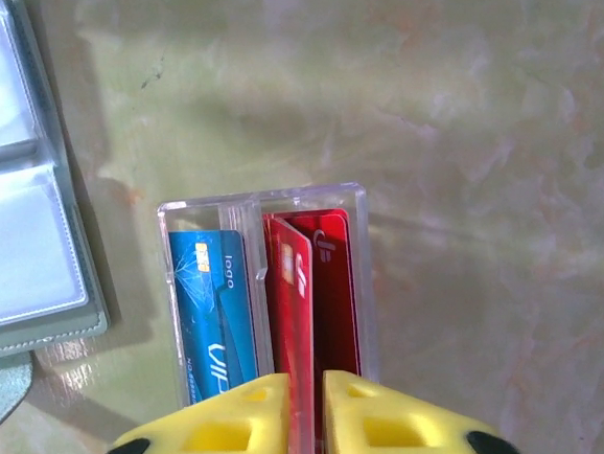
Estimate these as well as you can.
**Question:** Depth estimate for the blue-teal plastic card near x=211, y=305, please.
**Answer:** 152 mm

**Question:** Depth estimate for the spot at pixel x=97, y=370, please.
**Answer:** 186 mm

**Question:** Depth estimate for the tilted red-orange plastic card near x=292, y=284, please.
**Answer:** 124 mm

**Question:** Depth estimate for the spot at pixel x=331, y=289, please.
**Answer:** 127 mm

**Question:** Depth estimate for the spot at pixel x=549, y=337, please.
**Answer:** 186 mm

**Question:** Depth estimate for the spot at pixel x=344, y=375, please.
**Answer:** 86 mm

